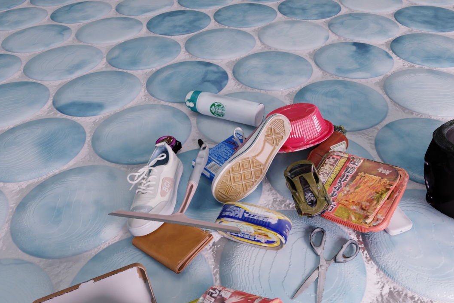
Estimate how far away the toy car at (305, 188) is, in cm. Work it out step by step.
Edges: (293, 162), (318, 214)
Real size across the line of sight ≈ 11.6 cm
Apparent size = √((318 - 293)² + (214 - 162)²) = 58 px
Focal length ≈ 390 px
Depth = focal length × real size / apparent size = 390 × 11.6 / 58 = 78.0 cm
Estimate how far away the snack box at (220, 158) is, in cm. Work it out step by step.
Edges: (241, 129), (204, 176)
Real size across the line of sight ≈ 14.5 cm
Apparent size = √((241 - 204)² + (176 - 129)²) = 60 px
Depth = focal length × real size / apparent size = 390 × 14.5 / 60 = 94.2 cm
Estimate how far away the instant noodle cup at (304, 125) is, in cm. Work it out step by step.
Edges: (279, 149), (334, 129)
Real size across the line of sight ≈ 14.5 cm
Apparent size = √((334 - 279)² + (149 - 129)²) = 59 px
Depth = focal length × real size / apparent size = 390 × 14.5 / 59 = 95.8 cm
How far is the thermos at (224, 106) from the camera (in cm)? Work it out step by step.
Edges: (185, 98), (263, 116)
Real size across the line of sight ≈ 22.6 cm
Apparent size = √((263 - 185)² + (116 - 98)²) = 80 px
Depth = focal length × real size / apparent size = 390 × 22.6 / 80 = 110.2 cm
